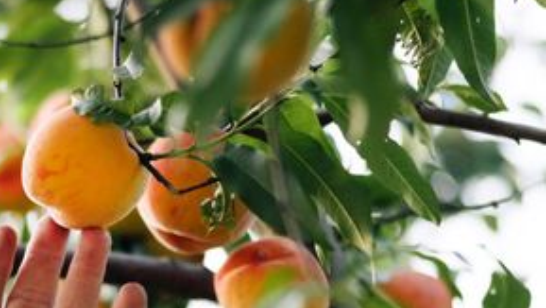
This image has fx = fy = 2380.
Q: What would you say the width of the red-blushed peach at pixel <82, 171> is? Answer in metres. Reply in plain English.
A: The red-blushed peach at pixel <82, 171> measures 0.07 m across.
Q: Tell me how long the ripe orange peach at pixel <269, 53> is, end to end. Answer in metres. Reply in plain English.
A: At its longest, the ripe orange peach at pixel <269, 53> measures roughly 0.07 m.
